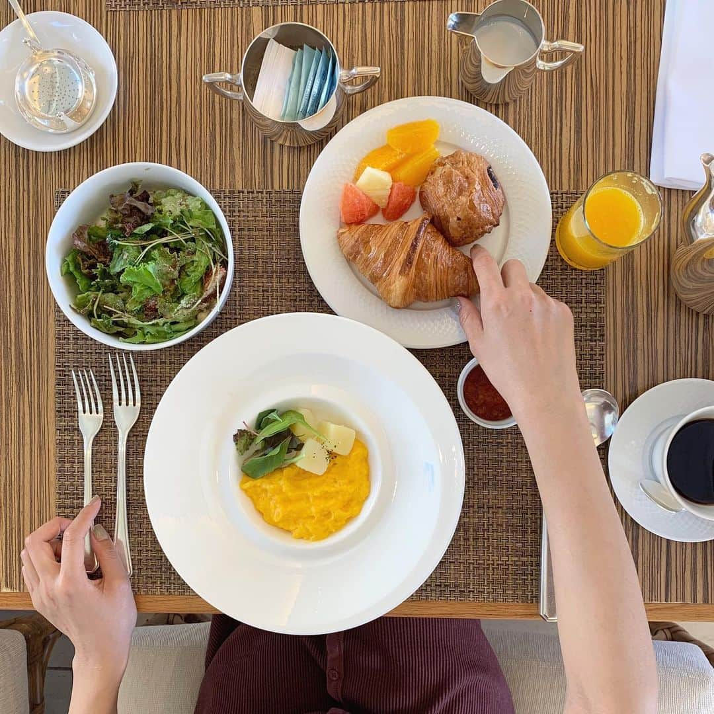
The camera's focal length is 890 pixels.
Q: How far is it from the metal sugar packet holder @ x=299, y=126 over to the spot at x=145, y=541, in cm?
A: 36.9 centimeters
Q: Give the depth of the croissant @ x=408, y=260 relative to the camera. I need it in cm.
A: 70.9 centimeters
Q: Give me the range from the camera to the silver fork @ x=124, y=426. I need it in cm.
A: 75.3 centimeters
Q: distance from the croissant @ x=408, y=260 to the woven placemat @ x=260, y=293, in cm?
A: 13.7 centimeters
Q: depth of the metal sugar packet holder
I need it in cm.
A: 71.7 centimeters
